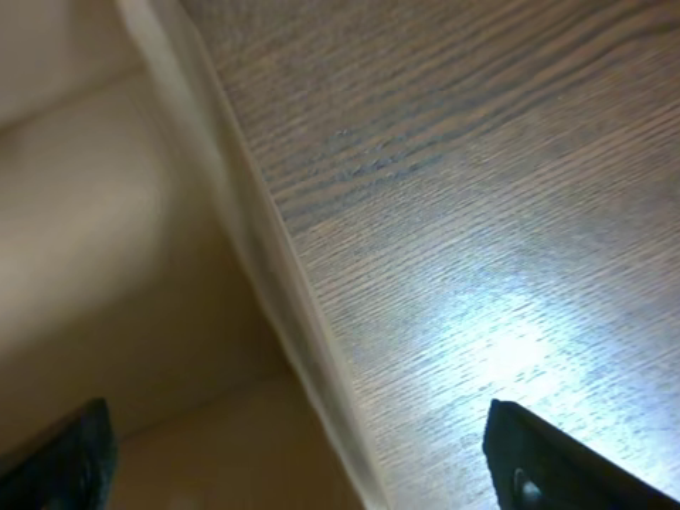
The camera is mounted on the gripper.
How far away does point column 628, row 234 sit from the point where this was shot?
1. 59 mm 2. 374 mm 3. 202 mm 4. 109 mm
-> 3.
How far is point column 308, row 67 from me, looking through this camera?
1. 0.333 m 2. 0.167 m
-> 2.
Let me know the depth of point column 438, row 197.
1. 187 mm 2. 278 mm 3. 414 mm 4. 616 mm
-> 1.
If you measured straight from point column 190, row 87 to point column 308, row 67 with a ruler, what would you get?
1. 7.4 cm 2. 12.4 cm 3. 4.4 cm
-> 3.
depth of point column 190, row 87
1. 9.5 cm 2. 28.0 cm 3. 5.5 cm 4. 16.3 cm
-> 4.
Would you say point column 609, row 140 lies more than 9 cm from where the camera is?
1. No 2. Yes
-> 2.
